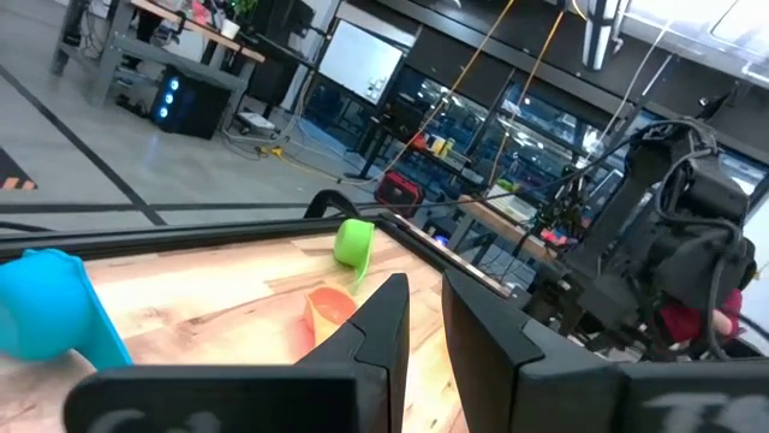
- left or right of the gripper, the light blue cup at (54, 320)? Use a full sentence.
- The light blue cup at (54, 320) is positioned to the gripper's left.
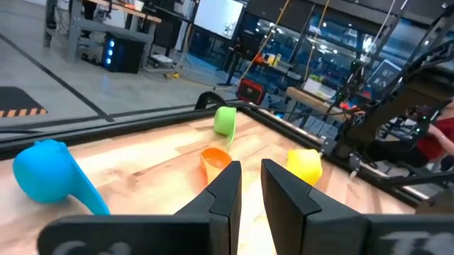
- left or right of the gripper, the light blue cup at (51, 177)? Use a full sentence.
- The light blue cup at (51, 177) is positioned to the gripper's left.
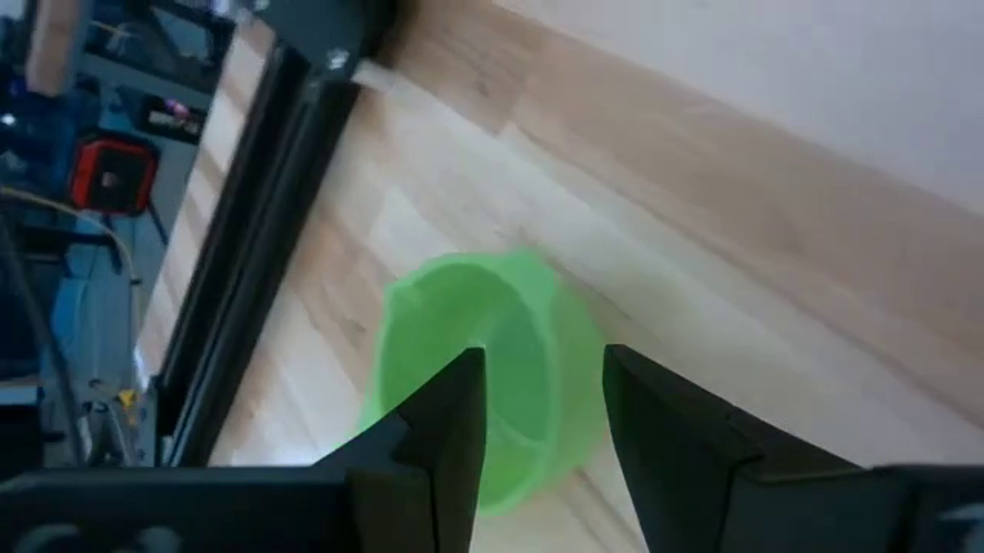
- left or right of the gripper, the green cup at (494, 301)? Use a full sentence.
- The green cup at (494, 301) is positioned to the gripper's left.
